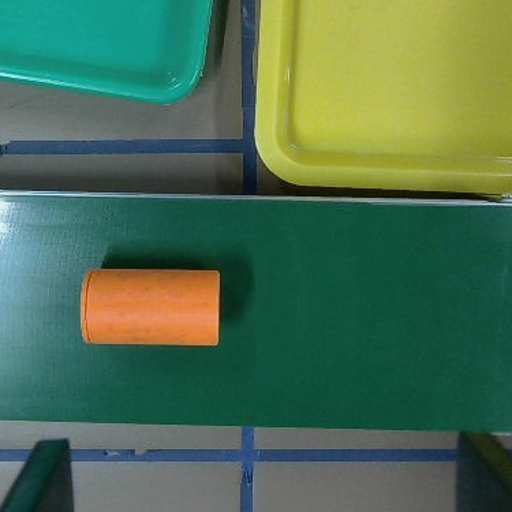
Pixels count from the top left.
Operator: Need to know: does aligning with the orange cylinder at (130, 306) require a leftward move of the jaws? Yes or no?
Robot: yes
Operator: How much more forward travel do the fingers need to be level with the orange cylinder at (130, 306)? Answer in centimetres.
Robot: roughly 20.8 cm
